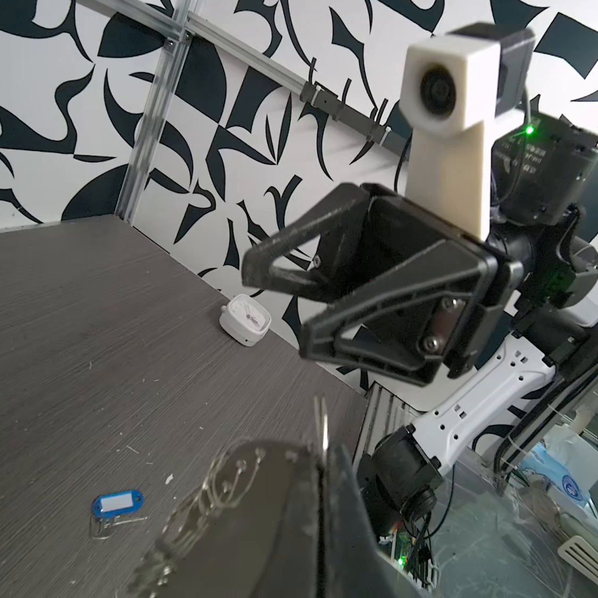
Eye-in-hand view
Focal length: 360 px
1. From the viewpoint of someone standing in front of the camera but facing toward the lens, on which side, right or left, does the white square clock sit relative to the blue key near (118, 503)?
left
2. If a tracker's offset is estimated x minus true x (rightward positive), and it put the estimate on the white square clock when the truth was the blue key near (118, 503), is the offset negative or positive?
positive
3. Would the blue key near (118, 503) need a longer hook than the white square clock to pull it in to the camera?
no
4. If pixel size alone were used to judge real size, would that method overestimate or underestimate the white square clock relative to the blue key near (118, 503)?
underestimate
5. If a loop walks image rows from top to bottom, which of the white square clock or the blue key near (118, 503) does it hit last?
the blue key
